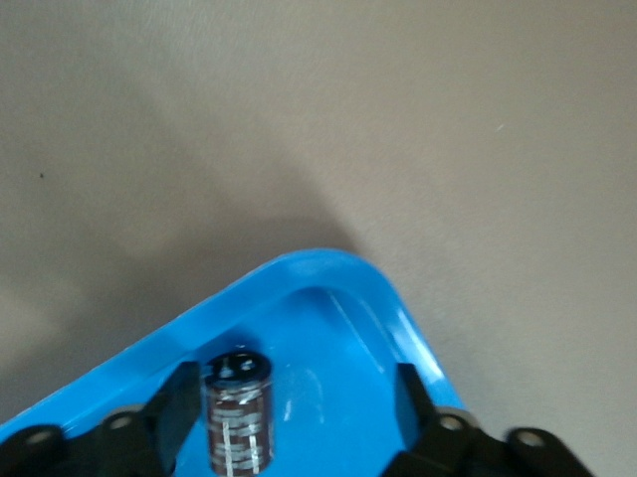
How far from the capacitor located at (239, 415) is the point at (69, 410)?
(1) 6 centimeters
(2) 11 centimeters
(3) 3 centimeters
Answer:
(1)
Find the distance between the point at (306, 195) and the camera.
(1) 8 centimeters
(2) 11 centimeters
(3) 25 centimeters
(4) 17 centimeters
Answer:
(4)
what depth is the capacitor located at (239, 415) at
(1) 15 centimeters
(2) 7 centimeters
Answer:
(1)
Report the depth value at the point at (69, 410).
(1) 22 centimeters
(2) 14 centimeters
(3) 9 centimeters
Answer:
(2)
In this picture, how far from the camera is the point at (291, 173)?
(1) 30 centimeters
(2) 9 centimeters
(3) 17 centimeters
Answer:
(3)
